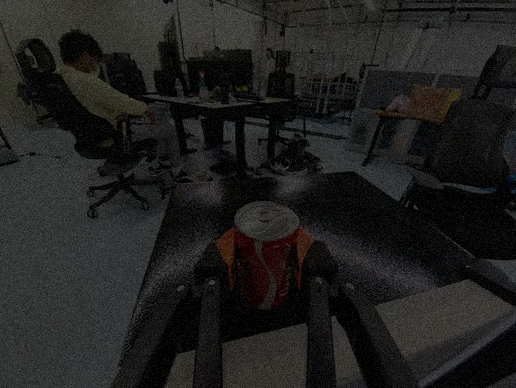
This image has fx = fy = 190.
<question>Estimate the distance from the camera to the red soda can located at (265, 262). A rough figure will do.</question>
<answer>roughly 163 mm</answer>
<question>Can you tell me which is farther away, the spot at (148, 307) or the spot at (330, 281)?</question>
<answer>the spot at (148, 307)</answer>
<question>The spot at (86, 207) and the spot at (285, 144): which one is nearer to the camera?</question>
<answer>the spot at (86, 207)</answer>
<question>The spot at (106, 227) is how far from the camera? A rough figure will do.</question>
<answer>roughly 1447 mm</answer>
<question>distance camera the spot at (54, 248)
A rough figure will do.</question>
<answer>roughly 1255 mm</answer>
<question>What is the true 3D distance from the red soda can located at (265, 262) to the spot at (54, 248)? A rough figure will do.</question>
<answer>roughly 1815 mm</answer>
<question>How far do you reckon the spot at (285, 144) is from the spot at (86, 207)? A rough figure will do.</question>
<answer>roughly 2474 mm</answer>
